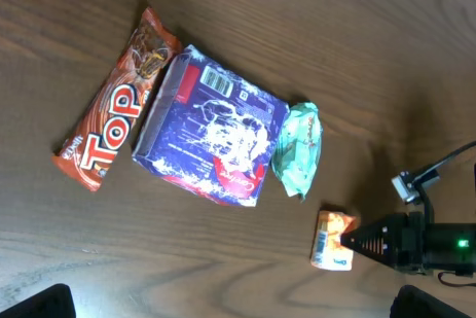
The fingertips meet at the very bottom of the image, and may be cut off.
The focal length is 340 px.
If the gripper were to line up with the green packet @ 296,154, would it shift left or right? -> Right
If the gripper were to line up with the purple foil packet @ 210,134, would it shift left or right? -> Left
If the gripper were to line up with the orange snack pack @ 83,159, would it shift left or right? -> Left
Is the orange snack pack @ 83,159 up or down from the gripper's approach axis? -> Down
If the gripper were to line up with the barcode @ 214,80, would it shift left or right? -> Left
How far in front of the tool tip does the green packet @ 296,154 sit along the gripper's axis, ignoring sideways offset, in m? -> Approx. 0.286 m
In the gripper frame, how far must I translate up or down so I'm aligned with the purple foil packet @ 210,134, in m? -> Down by 0.024 m
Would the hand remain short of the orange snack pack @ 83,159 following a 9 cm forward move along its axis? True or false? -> True
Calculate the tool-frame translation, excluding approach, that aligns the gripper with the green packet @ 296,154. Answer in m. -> Right by 0.073 m / down by 0.064 m
